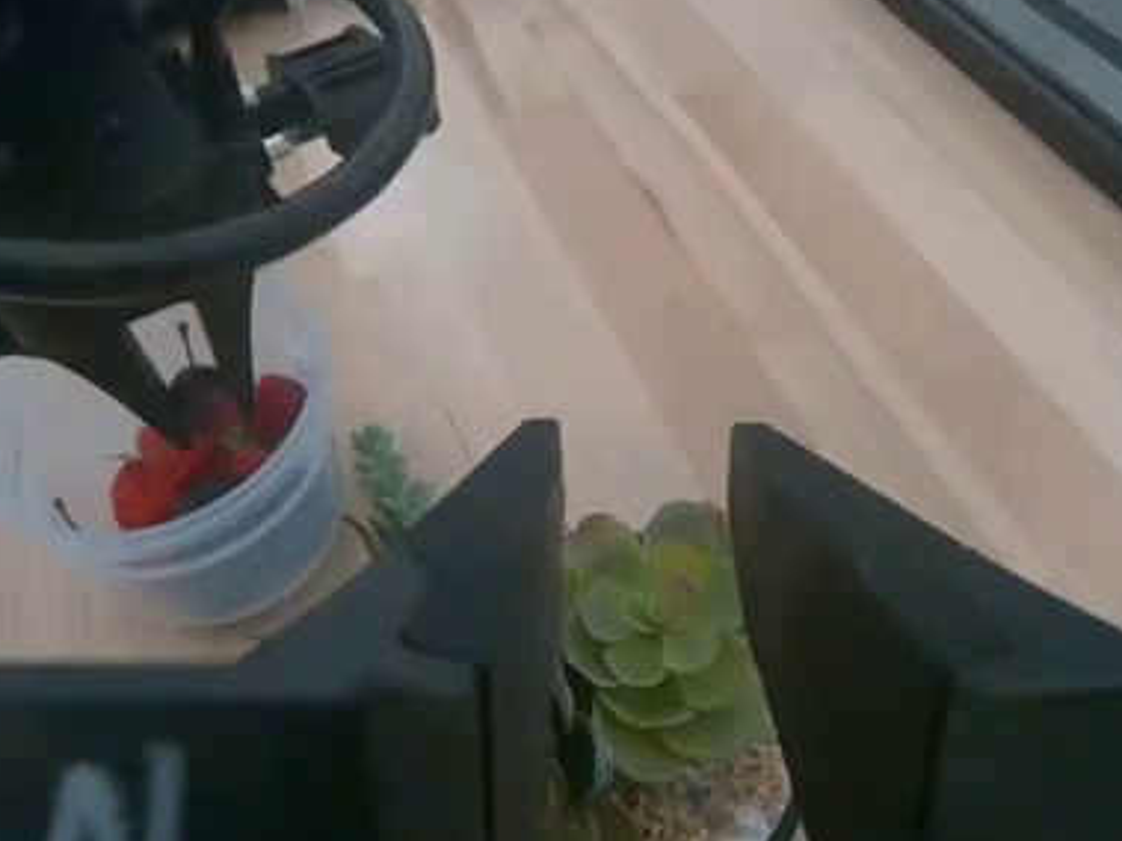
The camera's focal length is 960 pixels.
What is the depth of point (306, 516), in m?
0.293
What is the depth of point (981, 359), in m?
0.383
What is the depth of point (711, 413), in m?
0.370
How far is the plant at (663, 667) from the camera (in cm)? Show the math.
Physical size ≈ 5.9 cm
Edge pixels: (632, 531), (687, 771)
Size in the image = √((687 − 632)² + (771 − 531)²) = 246 px
Distance = focal length × physical size ÷ size in the image = 960 × 5.9 ÷ 246 = 23.0 cm
